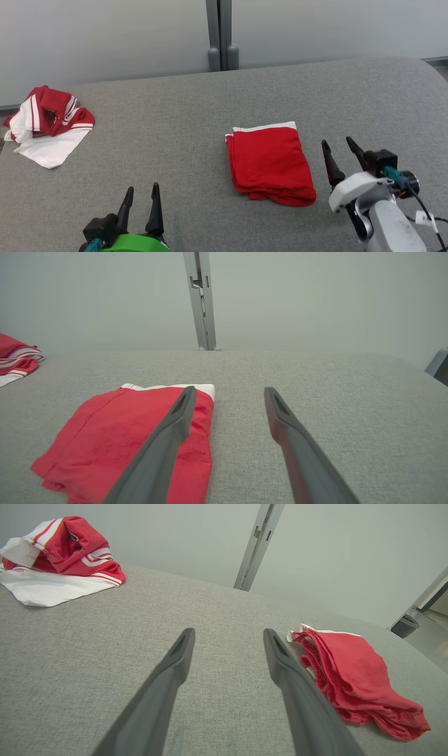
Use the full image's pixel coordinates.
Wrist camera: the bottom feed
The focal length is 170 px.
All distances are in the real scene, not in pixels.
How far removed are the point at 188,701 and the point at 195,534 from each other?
23.86 inches

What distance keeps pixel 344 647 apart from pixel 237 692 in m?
0.167

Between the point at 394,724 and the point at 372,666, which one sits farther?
the point at 372,666

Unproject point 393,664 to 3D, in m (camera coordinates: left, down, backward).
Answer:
(-0.362, 0.086, -0.350)

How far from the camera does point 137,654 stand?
0.651 feet

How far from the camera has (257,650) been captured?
0.260 metres

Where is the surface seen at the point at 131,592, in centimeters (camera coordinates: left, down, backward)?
(16.0, -5.6, -29.2)

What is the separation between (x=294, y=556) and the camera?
69.9 centimetres

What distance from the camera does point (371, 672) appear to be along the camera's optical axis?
229mm

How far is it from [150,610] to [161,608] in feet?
0.066

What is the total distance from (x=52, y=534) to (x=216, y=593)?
11.20 inches

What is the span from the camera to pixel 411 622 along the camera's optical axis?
0.977 metres

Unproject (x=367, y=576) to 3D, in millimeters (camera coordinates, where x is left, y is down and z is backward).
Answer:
(-675, -225, -778)

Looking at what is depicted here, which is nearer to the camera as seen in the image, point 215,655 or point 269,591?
point 215,655

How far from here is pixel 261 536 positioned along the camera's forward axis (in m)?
0.648

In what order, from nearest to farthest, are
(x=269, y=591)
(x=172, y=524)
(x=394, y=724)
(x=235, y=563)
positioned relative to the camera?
(x=394, y=724), (x=172, y=524), (x=235, y=563), (x=269, y=591)

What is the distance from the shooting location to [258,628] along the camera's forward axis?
30.7cm

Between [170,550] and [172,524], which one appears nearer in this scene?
[172,524]

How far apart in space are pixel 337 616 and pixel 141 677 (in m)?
0.534

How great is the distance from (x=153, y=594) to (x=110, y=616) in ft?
0.295

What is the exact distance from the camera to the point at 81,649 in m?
0.185

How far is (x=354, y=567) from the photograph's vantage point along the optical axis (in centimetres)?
74.7

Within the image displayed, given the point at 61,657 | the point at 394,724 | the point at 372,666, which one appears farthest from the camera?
the point at 372,666
